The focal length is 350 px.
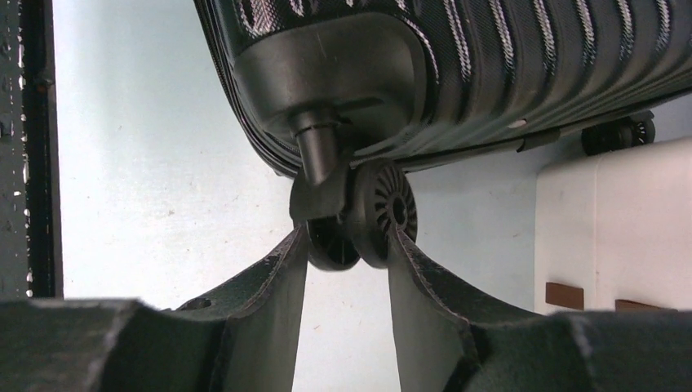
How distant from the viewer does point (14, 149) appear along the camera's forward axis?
0.293 meters

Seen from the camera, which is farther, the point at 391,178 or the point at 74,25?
the point at 74,25

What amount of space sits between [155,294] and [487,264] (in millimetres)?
320

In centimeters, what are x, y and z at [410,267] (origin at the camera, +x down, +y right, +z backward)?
(2.0, 1.7, -9.8)

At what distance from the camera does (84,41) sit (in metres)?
0.310

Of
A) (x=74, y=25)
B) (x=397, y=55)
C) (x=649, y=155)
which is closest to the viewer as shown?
(x=397, y=55)

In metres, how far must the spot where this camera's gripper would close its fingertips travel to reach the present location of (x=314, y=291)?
0.198

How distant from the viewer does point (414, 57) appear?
0.134 meters

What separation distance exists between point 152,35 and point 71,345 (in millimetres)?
366

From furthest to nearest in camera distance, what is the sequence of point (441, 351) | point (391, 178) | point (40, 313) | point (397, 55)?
1. point (391, 178)
2. point (397, 55)
3. point (441, 351)
4. point (40, 313)

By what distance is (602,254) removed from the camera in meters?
0.302

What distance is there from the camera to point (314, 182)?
0.146 meters

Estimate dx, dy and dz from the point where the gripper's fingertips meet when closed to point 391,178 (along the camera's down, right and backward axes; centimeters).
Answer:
(-2.5, 2.1, -0.9)

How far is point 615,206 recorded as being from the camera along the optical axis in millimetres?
296

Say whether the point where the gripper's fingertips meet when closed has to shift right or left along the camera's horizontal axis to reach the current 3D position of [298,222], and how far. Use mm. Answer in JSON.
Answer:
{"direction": "left", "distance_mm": 20}

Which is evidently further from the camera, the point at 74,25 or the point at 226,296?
the point at 74,25

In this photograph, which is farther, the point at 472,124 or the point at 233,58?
the point at 472,124

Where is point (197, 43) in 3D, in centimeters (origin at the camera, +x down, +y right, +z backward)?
(-14.3, -14.2, -32.7)

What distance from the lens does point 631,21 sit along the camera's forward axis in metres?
0.158

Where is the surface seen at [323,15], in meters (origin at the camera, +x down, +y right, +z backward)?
(-0.065, -0.009, -0.127)

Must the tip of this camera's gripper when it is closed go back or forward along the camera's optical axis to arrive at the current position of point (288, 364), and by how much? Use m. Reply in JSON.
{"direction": "back", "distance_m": 0.050}

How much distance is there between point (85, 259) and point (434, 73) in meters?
0.321

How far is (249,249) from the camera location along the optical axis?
32.3 cm

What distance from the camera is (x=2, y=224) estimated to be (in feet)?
0.945

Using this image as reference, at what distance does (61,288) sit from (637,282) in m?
0.468

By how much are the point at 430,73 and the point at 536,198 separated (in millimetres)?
306

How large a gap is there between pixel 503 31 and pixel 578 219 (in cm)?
26.0
